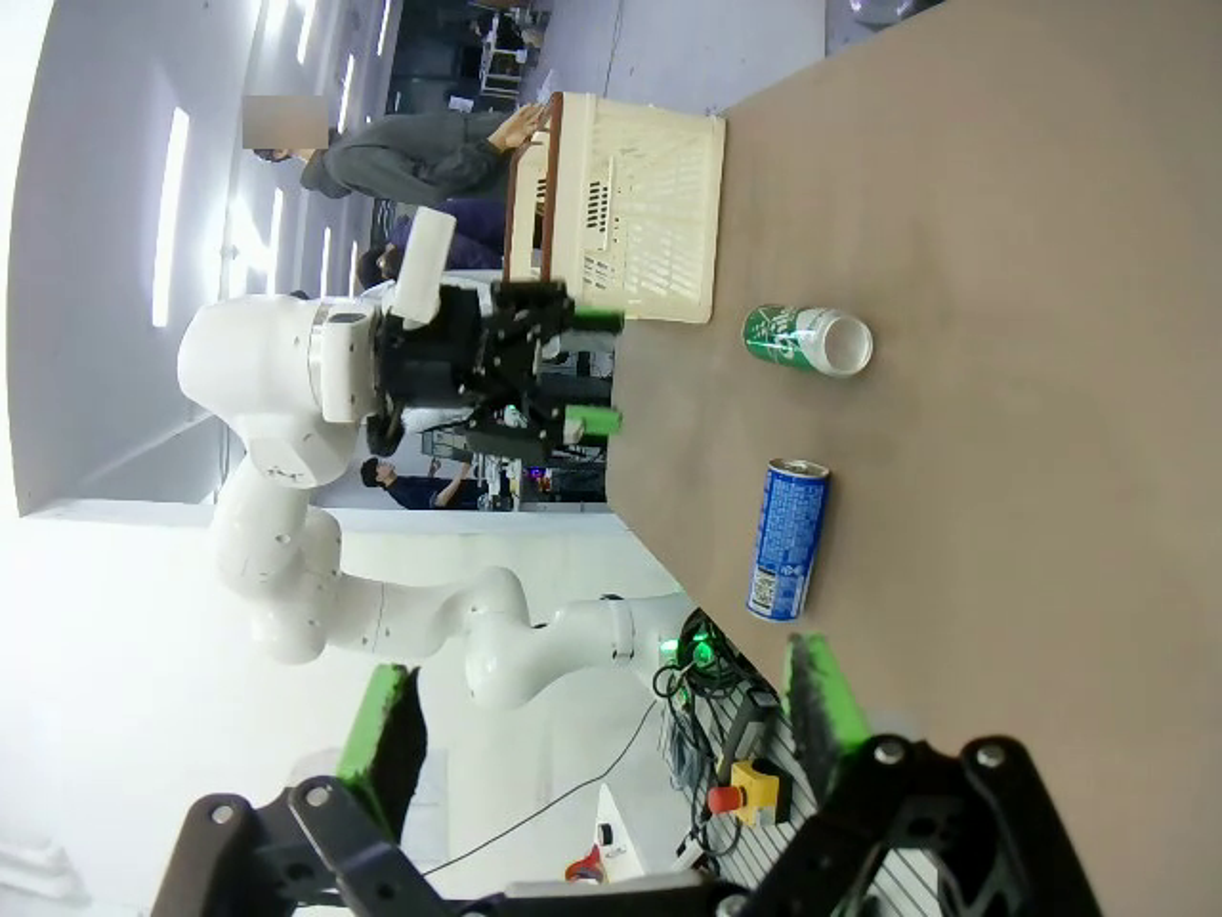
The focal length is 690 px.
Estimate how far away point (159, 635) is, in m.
1.78
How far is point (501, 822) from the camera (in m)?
2.18
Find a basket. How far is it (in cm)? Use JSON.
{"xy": [623, 209], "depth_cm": 72.9}
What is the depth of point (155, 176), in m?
2.45
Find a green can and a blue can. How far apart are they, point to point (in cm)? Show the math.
Green can: pixel (804, 335), depth ≈ 50.3 cm
Blue can: pixel (789, 537), depth ≈ 55.0 cm
Difference in the image plane ≈ 15.8 cm
Depth difference = 55.0 − 50.3 = 4.7 cm
Straight-line distance = √(difference in the image plane² + depth difference²) = √(15.8² + 4.7²) = 16.5 cm
